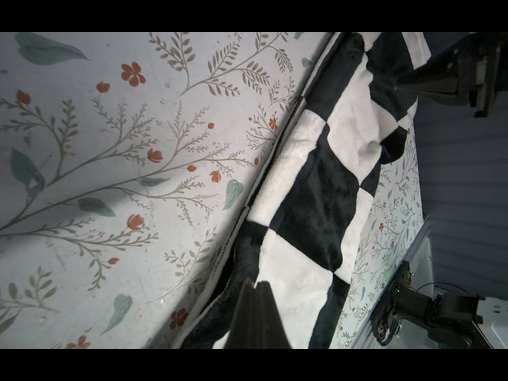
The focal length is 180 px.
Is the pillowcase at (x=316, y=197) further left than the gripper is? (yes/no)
no

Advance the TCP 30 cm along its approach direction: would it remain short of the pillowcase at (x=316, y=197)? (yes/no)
no

